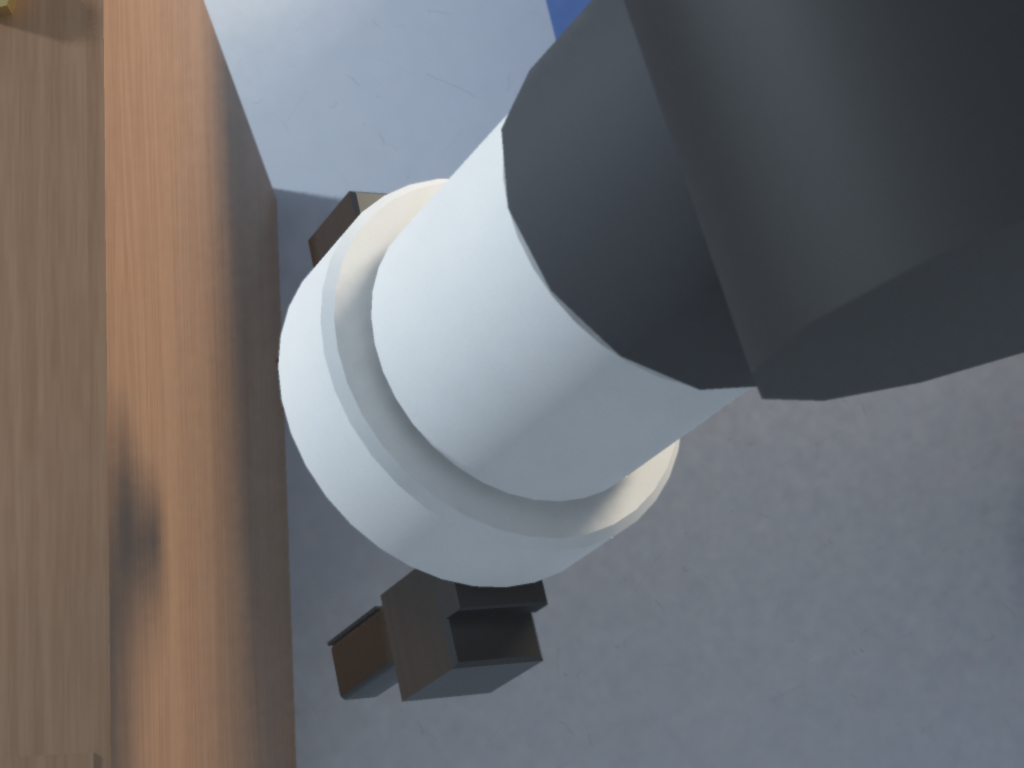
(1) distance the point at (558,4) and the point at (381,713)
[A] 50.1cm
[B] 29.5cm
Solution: B
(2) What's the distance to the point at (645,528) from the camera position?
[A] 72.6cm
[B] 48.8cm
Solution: A
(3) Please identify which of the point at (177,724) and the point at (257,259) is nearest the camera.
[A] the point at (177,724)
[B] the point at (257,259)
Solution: A
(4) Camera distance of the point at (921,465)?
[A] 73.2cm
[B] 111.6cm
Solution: A
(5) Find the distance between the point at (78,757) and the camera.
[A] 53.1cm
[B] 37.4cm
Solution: B
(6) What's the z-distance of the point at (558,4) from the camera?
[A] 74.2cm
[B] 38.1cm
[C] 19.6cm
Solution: A
